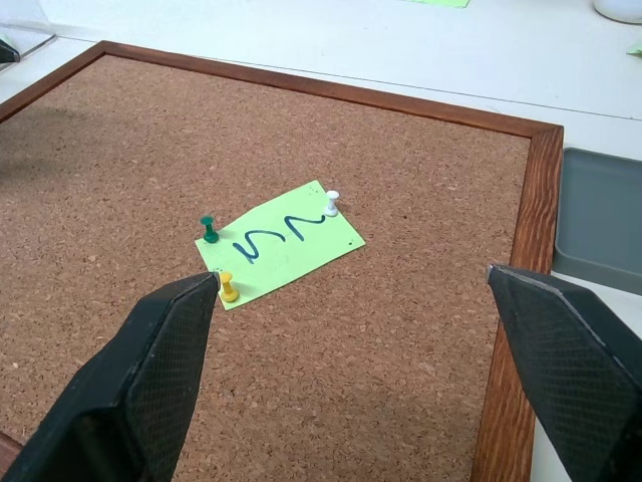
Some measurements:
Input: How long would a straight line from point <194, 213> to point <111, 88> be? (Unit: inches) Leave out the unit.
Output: 6.8
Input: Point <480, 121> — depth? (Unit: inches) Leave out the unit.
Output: 10.4
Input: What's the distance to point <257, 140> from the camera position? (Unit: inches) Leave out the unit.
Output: 10.4
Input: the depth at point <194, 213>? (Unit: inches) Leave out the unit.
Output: 8.8
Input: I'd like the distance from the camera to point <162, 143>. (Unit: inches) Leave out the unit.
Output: 10.5
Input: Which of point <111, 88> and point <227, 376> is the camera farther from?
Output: point <111, 88>
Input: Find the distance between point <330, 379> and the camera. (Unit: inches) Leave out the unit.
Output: 6.4
